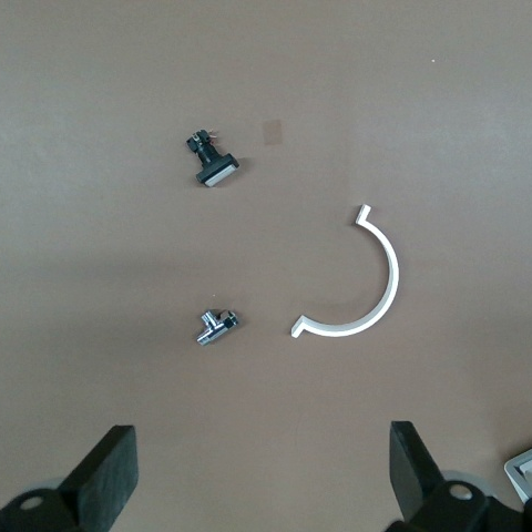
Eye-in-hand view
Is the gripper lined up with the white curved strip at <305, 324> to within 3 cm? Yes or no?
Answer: No
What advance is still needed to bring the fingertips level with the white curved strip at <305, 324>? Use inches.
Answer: About 15.8 in
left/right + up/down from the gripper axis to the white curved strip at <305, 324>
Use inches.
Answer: Right: 1.0 in, down: 1.7 in
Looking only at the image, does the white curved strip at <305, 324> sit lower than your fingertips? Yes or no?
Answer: No
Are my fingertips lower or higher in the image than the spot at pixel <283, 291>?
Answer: Lower
